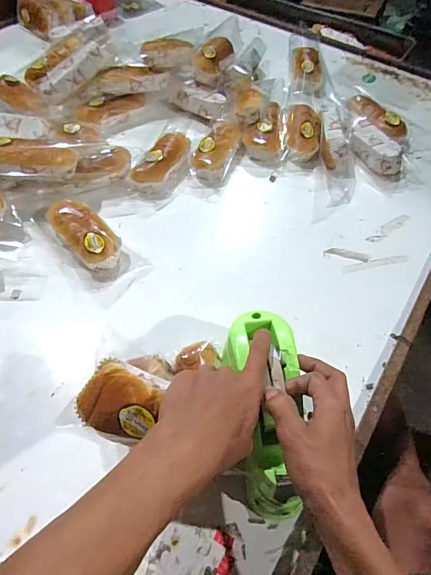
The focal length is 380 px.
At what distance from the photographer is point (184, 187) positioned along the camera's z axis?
0.684 m

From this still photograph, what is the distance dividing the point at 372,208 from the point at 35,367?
0.593 metres

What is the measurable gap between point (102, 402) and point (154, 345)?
193 mm

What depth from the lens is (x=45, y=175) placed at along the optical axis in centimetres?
59.5

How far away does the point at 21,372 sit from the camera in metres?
0.475

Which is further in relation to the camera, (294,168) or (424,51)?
(424,51)

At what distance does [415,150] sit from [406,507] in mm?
646

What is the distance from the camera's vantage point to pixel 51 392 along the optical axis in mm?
461

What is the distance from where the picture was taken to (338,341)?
0.527 meters

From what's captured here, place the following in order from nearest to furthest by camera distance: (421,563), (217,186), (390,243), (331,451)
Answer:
(331,451), (421,563), (390,243), (217,186)

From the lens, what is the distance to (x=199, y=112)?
0.770 m

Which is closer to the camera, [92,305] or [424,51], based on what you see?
[92,305]

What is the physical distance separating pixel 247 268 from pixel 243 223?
91 millimetres

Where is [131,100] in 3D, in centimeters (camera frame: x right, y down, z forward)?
(-17.2, -38.5, 77.8)

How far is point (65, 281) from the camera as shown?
56.2cm

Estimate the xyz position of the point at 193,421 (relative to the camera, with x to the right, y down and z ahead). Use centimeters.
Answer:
(-1.6, 10.1, 28.5)

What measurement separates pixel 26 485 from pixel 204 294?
32.3cm

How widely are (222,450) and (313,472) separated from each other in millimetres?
76

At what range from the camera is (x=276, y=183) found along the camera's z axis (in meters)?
0.697

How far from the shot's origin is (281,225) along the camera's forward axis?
0.641m

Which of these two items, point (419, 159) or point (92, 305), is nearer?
point (92, 305)

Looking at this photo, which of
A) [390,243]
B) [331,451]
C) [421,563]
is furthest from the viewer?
[390,243]

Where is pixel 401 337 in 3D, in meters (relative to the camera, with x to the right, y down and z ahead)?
(0.256, 0.069, 0.520)
